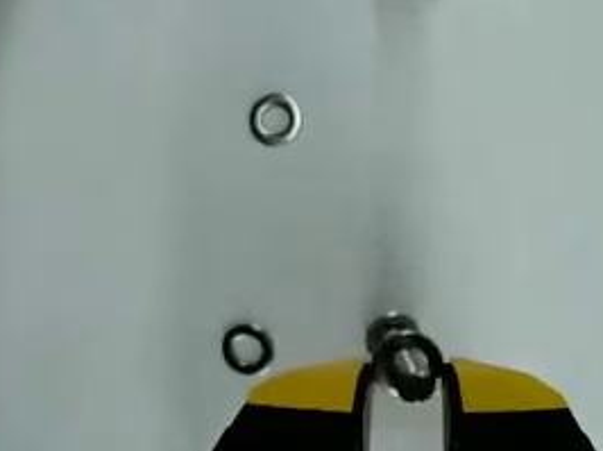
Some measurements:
The spot at pixel (x=53, y=245) sits deeper in the scene than the small bolt at (x=404, y=354), by 0.056 m.
The distance between the camera and the spot at pixel (x=105, y=302) comes out to 0.178 m.
Measured in 3D, the distance from the spot at pixel (x=279, y=193) to the small bolt at (x=404, y=354) is 0.074 m.
Taking depth into account, the spot at pixel (x=400, y=200) and the spot at pixel (x=173, y=436) are 0.128 m apart.
Between the spot at pixel (x=5, y=230) and the spot at pixel (x=78, y=325), the distance is 0.054 m.
A string stretched from the spot at pixel (x=105, y=302) to the spot at pixel (x=53, y=245) would measure 0.033 m.
The spot at pixel (x=173, y=436) is at a depth of 0.174 m.
